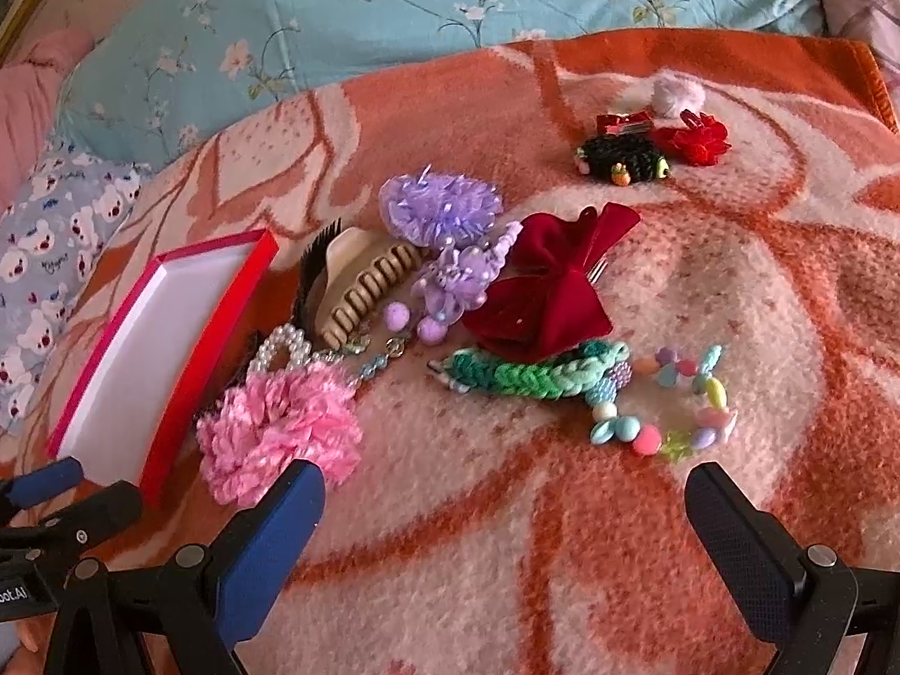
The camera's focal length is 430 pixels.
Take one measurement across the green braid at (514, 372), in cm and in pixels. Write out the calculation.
Physical size ≈ 7.3 cm
Edge pixels: (451, 377), (612, 366)
Size in pixels = √((612 - 451)² + (377 - 366)²) = 161 px
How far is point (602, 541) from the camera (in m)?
0.140
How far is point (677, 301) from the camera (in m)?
0.219
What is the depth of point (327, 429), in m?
0.177
